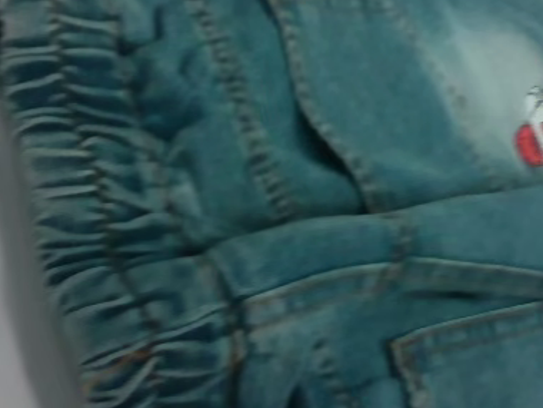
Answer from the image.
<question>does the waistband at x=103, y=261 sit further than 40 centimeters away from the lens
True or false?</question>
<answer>false</answer>
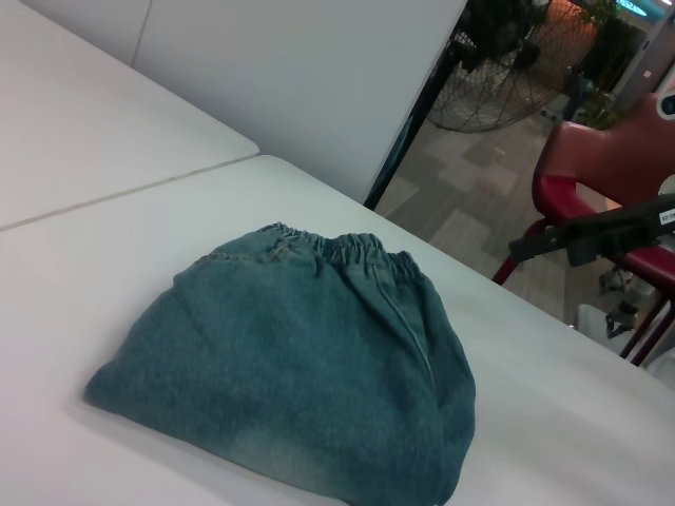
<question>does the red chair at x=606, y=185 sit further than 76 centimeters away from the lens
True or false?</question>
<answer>true</answer>
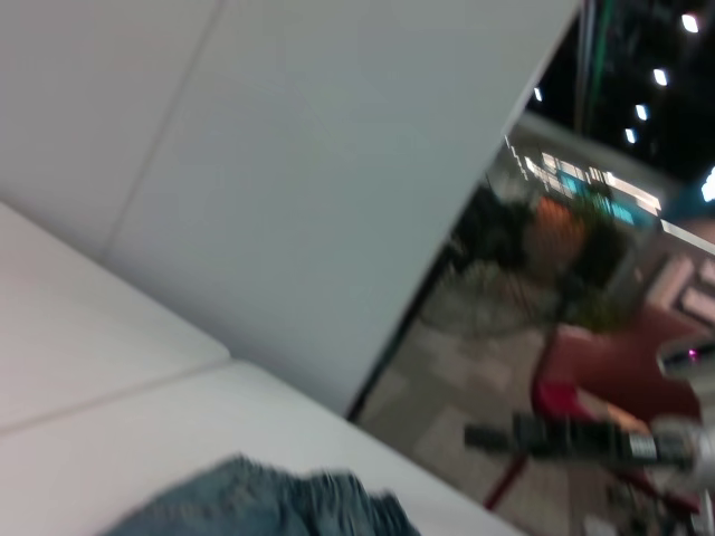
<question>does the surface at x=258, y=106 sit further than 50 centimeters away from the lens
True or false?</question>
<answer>true</answer>
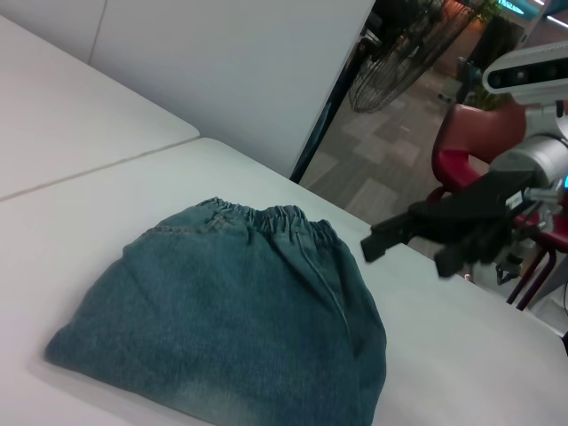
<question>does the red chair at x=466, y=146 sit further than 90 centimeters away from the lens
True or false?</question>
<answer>true</answer>
